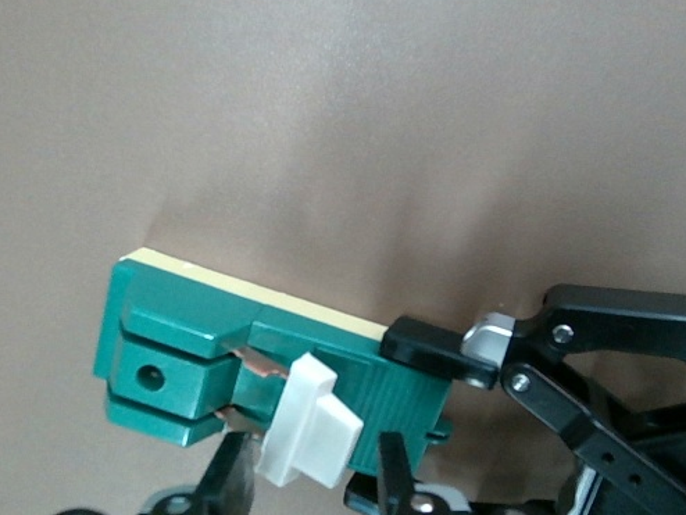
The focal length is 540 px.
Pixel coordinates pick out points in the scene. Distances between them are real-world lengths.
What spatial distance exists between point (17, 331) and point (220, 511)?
0.449 feet

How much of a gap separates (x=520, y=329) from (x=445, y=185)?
55 millimetres

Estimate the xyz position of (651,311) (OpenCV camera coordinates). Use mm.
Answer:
(82, 14, 141)

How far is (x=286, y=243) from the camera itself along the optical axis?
0.634 ft

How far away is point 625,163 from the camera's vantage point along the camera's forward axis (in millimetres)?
175

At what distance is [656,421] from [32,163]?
22.5 cm

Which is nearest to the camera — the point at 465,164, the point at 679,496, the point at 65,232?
the point at 679,496

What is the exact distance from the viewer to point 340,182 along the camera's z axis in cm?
18.6

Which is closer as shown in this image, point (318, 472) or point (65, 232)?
point (318, 472)

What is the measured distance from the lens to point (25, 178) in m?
0.198

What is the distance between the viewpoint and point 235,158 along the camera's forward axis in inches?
7.42

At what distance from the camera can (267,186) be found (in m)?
0.189

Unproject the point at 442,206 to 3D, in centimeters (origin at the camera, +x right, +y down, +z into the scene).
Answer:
(3.4, -1.8, 18.5)

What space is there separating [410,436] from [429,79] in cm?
11.6

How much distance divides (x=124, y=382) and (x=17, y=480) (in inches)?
4.66

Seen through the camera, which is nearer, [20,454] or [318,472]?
[318,472]

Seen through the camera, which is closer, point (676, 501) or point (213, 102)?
point (676, 501)

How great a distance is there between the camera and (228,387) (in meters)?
0.170

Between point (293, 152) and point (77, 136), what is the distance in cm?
7.9

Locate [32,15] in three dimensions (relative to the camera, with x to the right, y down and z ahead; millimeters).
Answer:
(-106, -83, 185)

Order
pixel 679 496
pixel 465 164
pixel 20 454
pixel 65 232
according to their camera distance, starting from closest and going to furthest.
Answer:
pixel 679 496 → pixel 465 164 → pixel 65 232 → pixel 20 454

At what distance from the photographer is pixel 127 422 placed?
6.43 inches

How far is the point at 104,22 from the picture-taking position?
0.183m
